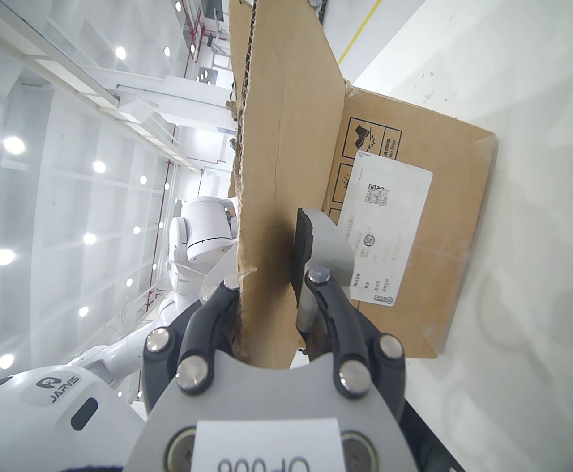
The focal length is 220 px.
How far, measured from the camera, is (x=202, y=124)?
5.68 meters

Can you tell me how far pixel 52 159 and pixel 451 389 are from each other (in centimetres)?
684.9

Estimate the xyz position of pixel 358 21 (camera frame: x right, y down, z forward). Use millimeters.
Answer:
(889, -2221, 2121)

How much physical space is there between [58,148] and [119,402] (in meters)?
6.58

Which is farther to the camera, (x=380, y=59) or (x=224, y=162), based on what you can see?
(x=224, y=162)

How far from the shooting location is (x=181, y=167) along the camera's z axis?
817.0 cm

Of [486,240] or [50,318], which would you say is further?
[50,318]

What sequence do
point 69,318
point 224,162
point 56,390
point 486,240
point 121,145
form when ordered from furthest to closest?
point 224,162, point 121,145, point 69,318, point 56,390, point 486,240

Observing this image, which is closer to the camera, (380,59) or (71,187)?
(380,59)

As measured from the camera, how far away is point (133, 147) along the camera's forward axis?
22.004 ft

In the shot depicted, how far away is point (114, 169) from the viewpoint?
6.12 m

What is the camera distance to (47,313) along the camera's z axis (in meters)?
4.46

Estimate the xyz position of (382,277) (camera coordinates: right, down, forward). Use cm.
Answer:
(10.3, 4.8, 20.4)

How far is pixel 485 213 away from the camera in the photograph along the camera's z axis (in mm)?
190

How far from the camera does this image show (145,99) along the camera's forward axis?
522.0cm

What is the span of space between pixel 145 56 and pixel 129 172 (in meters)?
3.43

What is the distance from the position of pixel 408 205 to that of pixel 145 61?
844.9cm

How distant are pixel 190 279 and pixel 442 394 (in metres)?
0.37

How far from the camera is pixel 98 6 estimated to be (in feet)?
13.87

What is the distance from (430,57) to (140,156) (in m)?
8.50

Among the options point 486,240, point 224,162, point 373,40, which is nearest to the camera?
point 486,240

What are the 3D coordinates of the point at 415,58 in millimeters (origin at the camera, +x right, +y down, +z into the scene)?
(226, -275, 319)

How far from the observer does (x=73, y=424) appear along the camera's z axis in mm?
288
